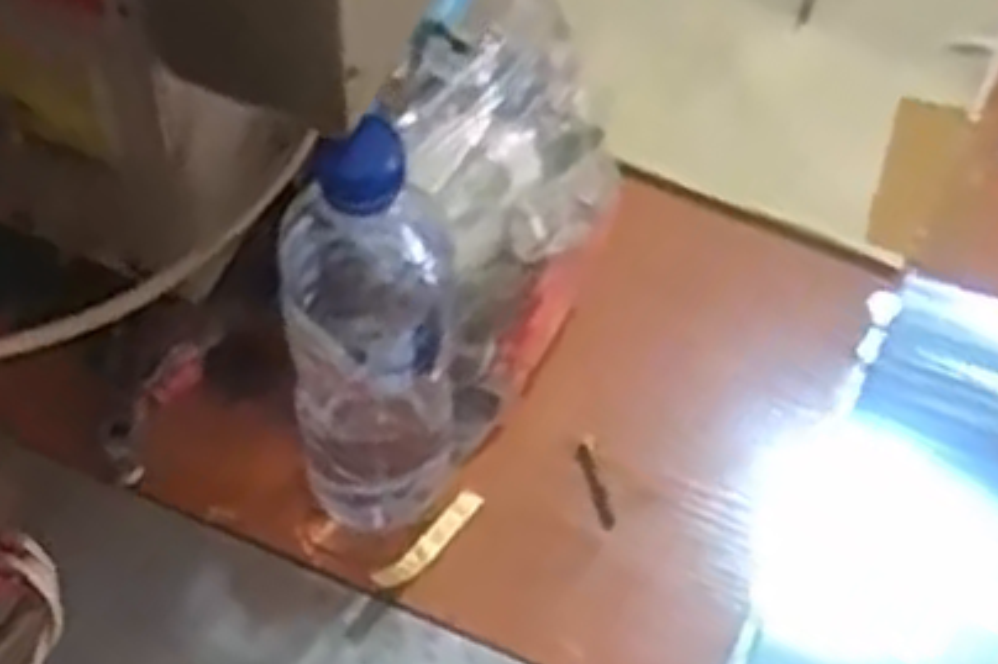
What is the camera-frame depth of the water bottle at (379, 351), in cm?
65.9
